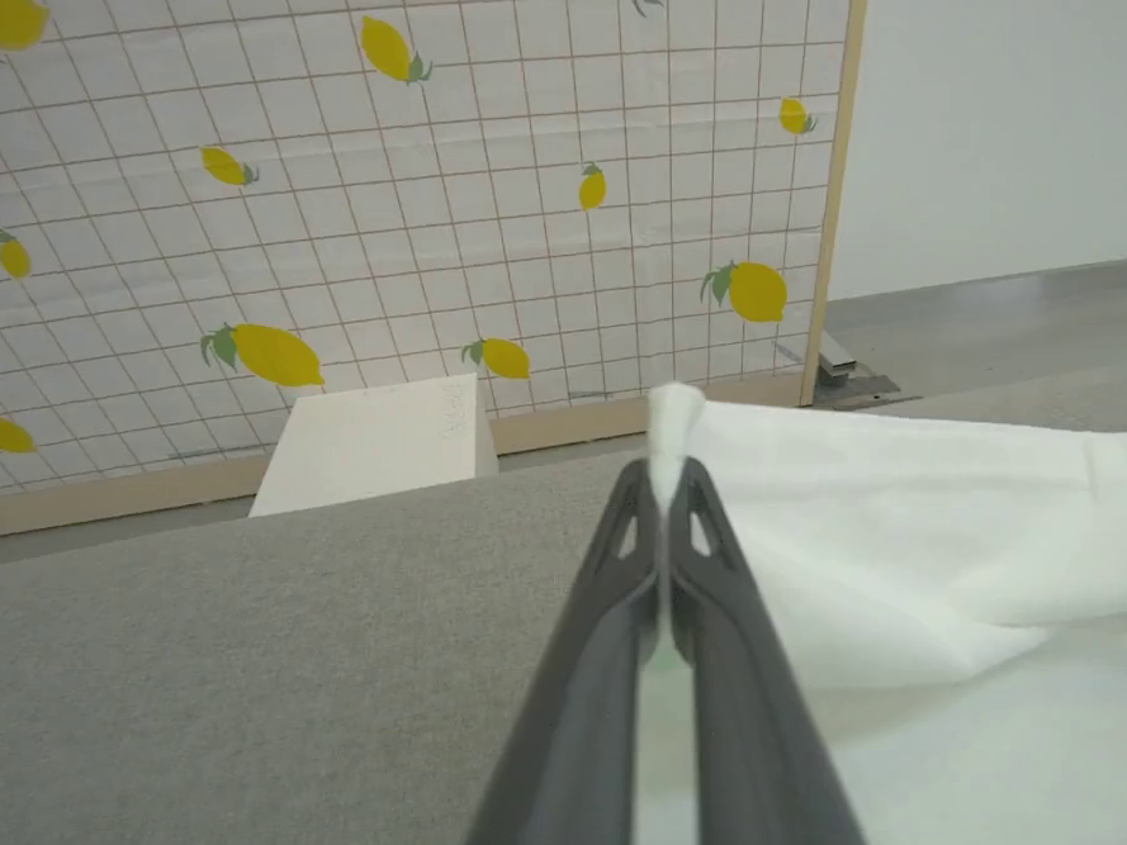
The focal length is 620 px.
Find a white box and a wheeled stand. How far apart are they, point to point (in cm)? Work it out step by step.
White box: at (372, 438), depth ≈ 70.9 cm
Wheeled stand: at (1103, 127), depth ≈ 97.3 cm
Offset across the image ≈ 116.0 cm
Depth offset = 97.3 − 70.9 = 26.4 cm
Total distance = √(offset across the image² + depth offset²) = √(116.0² + 26.4²) = 119.0 cm
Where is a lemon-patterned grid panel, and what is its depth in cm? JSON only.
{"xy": [340, 191], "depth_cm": 64.3}
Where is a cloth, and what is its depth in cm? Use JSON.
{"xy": [974, 532], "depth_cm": 19.2}
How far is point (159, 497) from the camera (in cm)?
81.7
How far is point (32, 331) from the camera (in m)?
0.65
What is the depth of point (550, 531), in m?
0.28
